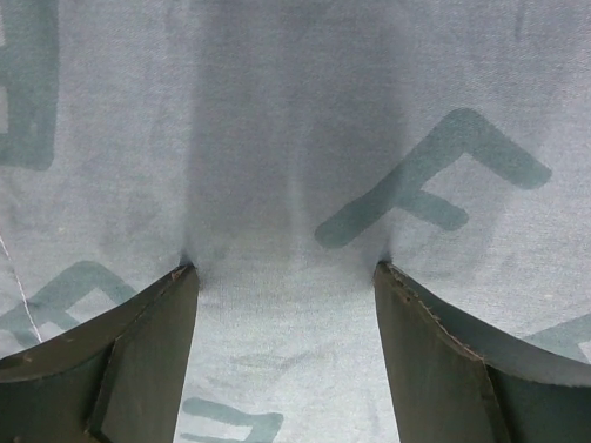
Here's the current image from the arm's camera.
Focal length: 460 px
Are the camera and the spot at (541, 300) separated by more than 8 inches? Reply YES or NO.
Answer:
NO.
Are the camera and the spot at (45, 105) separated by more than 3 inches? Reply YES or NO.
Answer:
YES.
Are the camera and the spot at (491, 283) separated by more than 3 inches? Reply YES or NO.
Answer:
YES.
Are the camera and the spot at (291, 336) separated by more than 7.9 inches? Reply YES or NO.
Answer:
NO.
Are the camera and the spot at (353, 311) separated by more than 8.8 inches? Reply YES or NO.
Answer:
NO.
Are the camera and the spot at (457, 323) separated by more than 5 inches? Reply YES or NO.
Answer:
NO.
